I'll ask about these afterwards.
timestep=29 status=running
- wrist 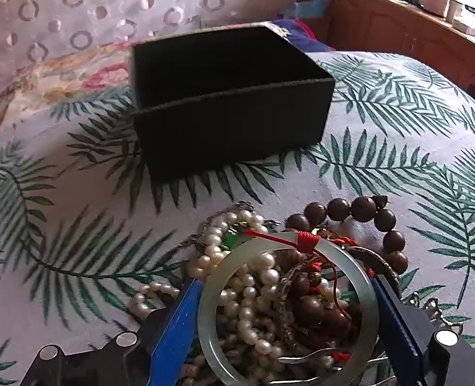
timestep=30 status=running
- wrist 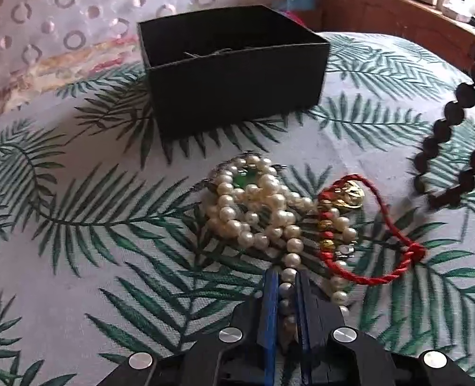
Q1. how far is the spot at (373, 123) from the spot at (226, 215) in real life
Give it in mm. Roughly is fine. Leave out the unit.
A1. 148

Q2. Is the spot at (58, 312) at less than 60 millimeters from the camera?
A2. no

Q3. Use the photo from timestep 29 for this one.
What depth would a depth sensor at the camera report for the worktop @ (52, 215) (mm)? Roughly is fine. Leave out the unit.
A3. 174

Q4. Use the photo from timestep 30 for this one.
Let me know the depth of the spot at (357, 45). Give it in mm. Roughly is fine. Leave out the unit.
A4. 331

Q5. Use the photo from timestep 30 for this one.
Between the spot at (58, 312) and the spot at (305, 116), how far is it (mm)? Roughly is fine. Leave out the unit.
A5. 207

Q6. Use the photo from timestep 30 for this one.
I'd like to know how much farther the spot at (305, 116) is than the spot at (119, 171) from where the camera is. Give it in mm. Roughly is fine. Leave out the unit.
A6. 32

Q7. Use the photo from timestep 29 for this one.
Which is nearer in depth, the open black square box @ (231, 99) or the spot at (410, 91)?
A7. open black square box @ (231, 99)

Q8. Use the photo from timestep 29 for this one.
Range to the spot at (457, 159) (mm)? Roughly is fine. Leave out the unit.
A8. 208

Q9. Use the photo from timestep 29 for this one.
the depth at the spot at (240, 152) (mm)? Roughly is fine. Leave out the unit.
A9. 190

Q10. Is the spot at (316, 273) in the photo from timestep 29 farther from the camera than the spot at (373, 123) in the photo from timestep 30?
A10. no

